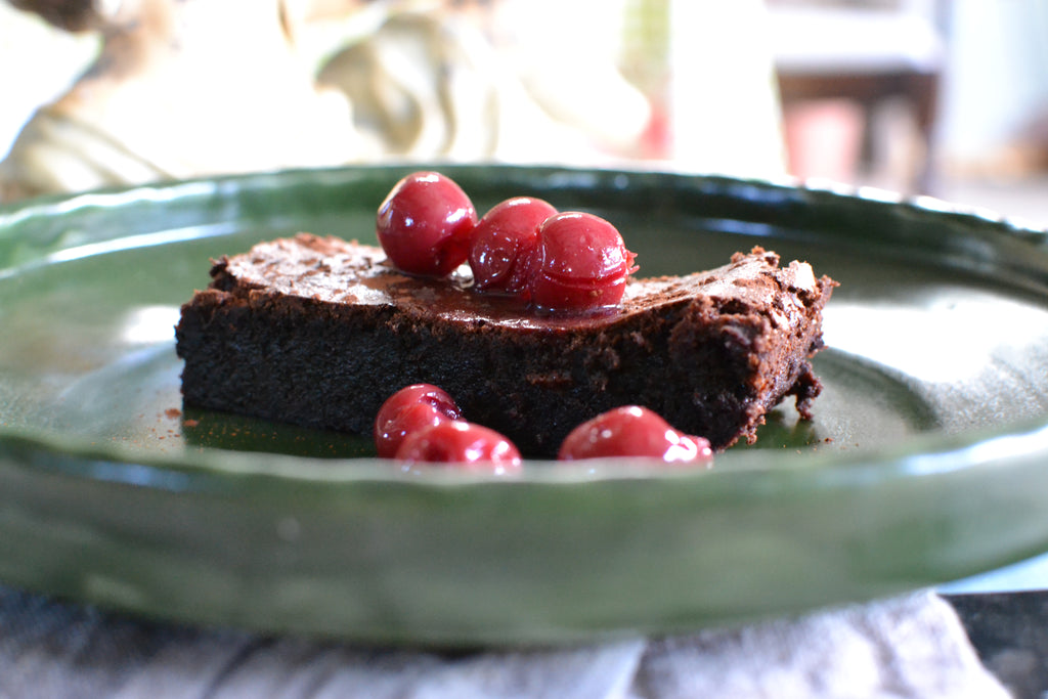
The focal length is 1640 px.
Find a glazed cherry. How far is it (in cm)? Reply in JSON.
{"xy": [634, 438], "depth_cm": 25.3}
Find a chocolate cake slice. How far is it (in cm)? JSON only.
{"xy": [495, 344], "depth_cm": 30.5}
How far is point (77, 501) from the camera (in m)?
0.221
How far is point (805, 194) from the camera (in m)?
0.394
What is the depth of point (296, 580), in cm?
21.9
